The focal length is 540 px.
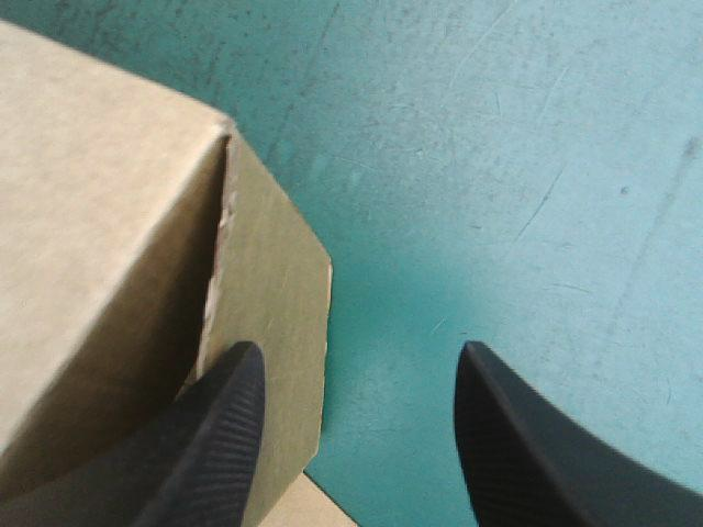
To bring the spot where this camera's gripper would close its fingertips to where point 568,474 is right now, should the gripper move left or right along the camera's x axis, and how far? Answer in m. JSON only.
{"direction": "right", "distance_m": 0.027}

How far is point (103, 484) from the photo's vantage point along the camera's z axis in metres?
0.068

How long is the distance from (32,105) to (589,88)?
0.816 ft

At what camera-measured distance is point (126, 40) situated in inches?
12.13

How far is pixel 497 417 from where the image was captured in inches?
3.62

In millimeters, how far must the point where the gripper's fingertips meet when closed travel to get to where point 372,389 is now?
173

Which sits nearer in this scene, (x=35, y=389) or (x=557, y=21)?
(x=35, y=389)

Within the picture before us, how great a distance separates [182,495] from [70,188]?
0.212ft

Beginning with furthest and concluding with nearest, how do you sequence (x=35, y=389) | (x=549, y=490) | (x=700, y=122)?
(x=700, y=122) > (x=35, y=389) > (x=549, y=490)

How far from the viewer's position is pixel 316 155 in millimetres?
293

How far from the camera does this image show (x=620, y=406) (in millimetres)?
271

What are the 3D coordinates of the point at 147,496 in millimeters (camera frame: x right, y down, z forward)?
(-24, 31, 65)

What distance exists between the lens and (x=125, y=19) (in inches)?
12.13

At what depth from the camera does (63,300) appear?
0.319 ft

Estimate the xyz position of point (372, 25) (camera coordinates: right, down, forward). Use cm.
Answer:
(1.2, -11.3, 28.9)

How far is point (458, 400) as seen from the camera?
116mm

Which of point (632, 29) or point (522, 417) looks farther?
point (632, 29)

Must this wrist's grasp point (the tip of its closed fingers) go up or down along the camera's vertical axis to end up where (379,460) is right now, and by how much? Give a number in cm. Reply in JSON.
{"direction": "down", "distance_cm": 8.5}

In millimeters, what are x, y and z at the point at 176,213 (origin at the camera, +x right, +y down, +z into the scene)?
(-34, -5, 108)

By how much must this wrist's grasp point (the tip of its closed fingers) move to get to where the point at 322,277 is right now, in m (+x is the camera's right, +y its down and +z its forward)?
(-0.015, -0.014, 0.132)

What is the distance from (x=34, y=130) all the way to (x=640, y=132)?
0.262 meters

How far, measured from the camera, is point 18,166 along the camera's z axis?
108mm

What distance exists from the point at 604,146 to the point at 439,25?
0.104 meters

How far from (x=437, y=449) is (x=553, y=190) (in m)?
0.146

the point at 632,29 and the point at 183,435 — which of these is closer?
the point at 183,435

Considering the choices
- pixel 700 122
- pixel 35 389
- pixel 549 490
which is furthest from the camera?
pixel 700 122

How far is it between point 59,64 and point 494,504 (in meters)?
0.123
